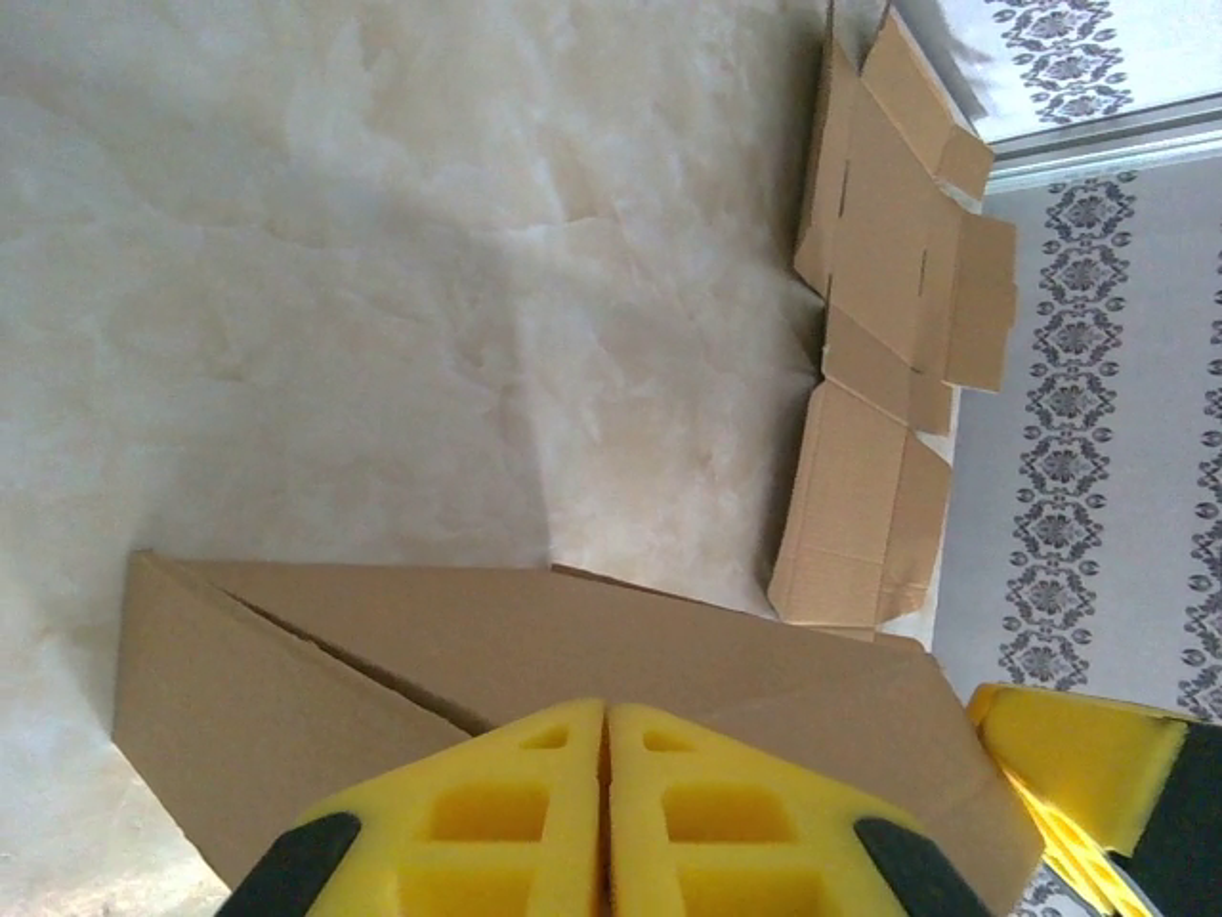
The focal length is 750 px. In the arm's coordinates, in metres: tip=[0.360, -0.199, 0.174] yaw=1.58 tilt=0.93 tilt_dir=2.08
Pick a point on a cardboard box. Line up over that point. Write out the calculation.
Cardboard box: at (277, 682)
Where the gripper would land: (402, 665)
Error right in the picture ≈ -0.008 m
Error up in the picture ≈ -0.008 m
Picture right, in the arm's axes = (cos(yaw), sin(yaw)) = (cos(1.58), sin(1.58)) = (-0.009, 1.000)
Picture up, in the arm's axes = (-sin(yaw), cos(yaw)) = (-1.000, -0.009)
Move = error right × picture right + error up × picture up = -0.008 × (-0.009, 1.000) + (-0.008) × (-1.000, -0.009) = (0.008, -0.008) m
Goal = tip + move = (0.360, -0.199) + (0.008, -0.008) = (0.368, -0.207) m
Distance to move = √(0.008² + (-0.008)²) = 0.011 m
Lined up to begin with (within 0.02 m)? 0.011 < 0.02, so yes
